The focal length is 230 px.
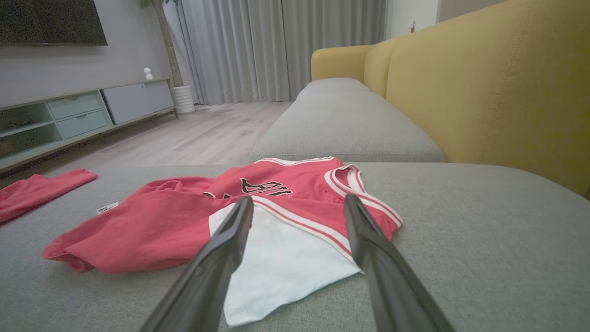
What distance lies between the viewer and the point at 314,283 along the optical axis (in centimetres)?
19.9

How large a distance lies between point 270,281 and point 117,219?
0.19 metres

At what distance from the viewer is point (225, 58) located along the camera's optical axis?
3.54 m

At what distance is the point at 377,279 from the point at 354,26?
3835 mm

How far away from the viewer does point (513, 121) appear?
46.6cm

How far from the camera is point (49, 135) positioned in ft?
5.45

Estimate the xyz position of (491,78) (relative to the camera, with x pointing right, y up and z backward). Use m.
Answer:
(0.420, 0.229, -0.470)

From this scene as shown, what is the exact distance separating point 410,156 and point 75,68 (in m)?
2.91

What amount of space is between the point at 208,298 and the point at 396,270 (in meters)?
0.06

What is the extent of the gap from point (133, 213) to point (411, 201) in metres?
0.34

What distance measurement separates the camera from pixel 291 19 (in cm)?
316.8

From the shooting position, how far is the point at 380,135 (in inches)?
25.34

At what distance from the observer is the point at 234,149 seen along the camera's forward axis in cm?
171.3

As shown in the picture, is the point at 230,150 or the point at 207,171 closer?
the point at 207,171

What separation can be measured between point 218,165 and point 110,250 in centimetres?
28.5

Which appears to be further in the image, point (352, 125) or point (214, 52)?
point (214, 52)

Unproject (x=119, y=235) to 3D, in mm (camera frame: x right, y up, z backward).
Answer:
(-179, -51, -226)

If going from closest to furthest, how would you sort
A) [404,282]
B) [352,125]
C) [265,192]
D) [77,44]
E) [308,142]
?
1. [404,282]
2. [265,192]
3. [308,142]
4. [352,125]
5. [77,44]

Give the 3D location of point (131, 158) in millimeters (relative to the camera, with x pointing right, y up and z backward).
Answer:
(-1247, 201, -1704)

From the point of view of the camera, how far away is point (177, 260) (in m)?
0.23

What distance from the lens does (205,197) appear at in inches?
10.96

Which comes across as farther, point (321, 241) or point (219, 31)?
point (219, 31)

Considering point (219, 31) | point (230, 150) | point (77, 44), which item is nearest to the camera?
point (230, 150)
